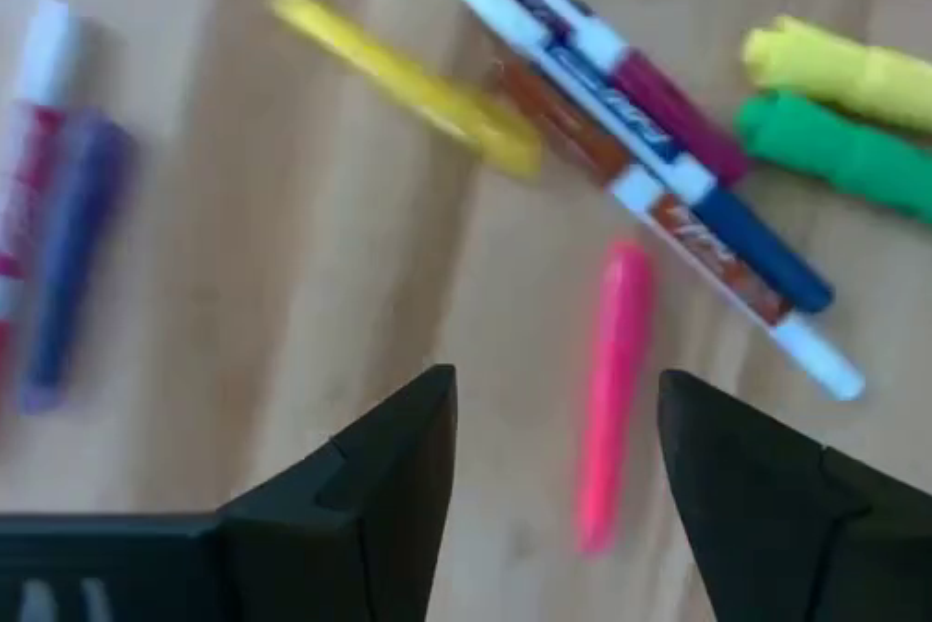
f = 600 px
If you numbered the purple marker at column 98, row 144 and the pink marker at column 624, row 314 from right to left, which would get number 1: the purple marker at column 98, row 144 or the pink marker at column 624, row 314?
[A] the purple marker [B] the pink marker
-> [B] the pink marker
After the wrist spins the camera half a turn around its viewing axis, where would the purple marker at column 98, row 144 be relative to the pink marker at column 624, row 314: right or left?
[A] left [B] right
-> [B] right
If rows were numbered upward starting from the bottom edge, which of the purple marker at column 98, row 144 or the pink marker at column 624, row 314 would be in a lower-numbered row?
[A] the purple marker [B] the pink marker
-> [B] the pink marker
